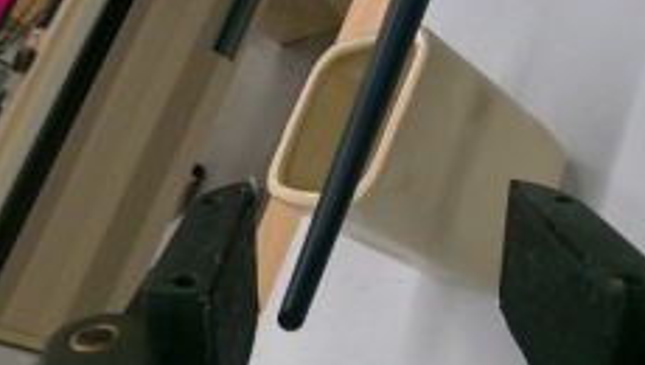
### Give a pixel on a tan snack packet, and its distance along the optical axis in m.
I can't spot any tan snack packet.

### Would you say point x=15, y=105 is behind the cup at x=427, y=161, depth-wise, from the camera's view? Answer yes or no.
yes

